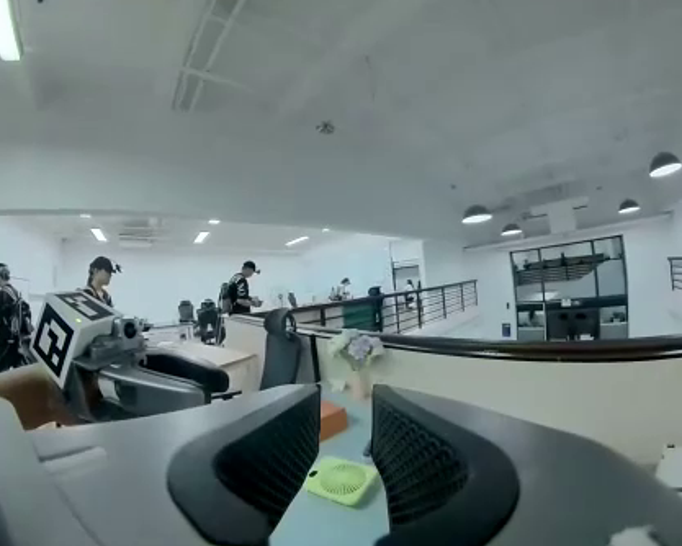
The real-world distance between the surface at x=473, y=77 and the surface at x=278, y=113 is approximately 2.48 m.
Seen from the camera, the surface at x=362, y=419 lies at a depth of 0.83 m.
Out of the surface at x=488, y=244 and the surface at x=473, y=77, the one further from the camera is the surface at x=488, y=244.
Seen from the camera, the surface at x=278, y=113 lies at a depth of 2.76 m.
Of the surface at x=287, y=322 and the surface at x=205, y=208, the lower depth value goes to the surface at x=287, y=322.
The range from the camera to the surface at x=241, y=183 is 2.71 m.
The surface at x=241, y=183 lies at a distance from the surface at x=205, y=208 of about 0.53 m.
